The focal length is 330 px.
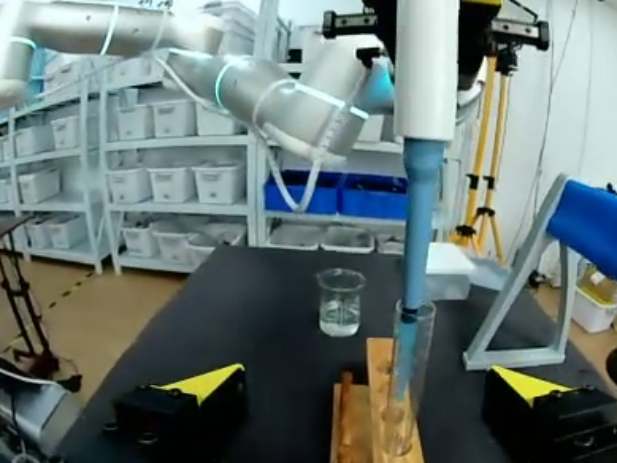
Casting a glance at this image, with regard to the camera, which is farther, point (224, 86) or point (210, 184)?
point (210, 184)

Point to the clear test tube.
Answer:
(405,382)

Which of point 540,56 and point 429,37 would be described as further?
point 540,56

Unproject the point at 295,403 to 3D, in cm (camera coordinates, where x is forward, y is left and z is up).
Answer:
(34.2, 2.0, -19.2)

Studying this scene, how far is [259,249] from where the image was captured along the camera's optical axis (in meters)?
0.784

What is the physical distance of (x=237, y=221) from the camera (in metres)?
2.255

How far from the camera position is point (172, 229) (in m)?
2.208

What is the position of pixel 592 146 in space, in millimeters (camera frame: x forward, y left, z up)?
(1979, -2308, 777)

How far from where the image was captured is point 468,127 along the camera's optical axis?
5.334 ft

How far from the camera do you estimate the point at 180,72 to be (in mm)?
545

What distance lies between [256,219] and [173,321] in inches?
59.99

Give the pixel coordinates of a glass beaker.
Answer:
(341, 302)

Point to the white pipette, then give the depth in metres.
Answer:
[425,42], 0.102 metres

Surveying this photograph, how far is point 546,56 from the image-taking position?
6.011 ft

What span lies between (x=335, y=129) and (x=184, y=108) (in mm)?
1843

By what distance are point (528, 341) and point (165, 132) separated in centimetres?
215.9

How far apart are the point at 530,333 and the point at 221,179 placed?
1.829m

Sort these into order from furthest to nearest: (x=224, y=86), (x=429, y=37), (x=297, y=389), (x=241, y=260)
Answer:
(x=241, y=260) > (x=224, y=86) > (x=297, y=389) > (x=429, y=37)

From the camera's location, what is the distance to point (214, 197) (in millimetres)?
2023

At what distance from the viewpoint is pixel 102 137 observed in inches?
77.42
